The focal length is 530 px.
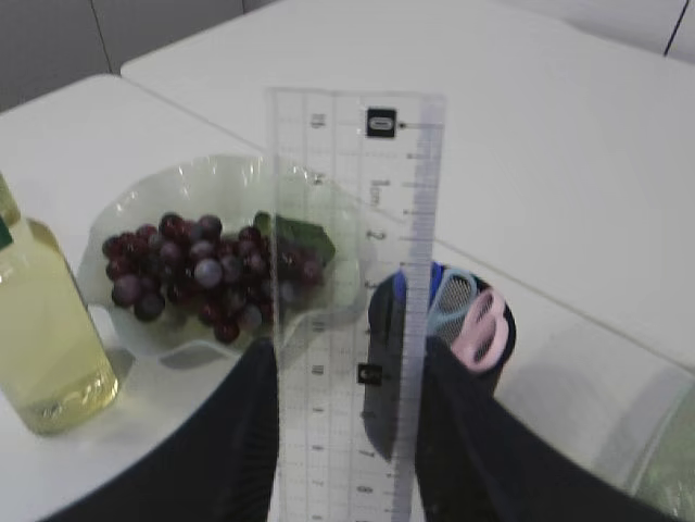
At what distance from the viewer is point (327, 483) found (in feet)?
0.401

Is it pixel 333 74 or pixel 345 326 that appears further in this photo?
pixel 333 74

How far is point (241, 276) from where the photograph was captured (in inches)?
15.22

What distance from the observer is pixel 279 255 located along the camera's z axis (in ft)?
0.345

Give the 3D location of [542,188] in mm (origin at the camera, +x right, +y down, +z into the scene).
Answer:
(203, -55, 564)

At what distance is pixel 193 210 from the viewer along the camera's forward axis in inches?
19.28

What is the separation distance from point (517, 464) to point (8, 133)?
27.88 inches

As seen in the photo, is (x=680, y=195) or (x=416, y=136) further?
(x=680, y=195)

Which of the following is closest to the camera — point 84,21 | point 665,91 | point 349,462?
point 349,462

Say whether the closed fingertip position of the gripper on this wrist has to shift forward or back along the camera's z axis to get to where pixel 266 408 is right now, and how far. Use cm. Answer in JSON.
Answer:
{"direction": "back", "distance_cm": 2.5}

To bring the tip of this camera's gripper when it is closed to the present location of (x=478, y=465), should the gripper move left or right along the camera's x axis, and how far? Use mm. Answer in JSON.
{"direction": "right", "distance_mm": 18}

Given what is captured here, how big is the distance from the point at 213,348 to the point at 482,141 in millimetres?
399

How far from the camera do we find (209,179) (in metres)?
0.497

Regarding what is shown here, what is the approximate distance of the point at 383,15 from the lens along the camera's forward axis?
89.3 cm

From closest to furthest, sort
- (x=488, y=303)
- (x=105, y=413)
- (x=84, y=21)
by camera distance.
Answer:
(x=488, y=303), (x=105, y=413), (x=84, y=21)

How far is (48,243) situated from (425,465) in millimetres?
273

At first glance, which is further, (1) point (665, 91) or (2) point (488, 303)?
(1) point (665, 91)

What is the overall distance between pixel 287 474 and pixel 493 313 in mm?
205

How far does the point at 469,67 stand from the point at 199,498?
2.545 ft

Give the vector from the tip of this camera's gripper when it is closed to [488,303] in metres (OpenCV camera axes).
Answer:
(0.082, 0.011, 0.189)

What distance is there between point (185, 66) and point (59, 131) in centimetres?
20.1

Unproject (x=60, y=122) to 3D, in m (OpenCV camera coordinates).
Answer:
(-0.345, -0.141, 0.641)

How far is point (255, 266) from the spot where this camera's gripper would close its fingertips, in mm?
278

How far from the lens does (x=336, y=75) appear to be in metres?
0.742

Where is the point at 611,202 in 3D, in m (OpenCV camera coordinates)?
(0.268, -0.039, 0.548)

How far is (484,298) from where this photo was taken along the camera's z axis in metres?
0.311

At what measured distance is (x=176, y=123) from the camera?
641 mm
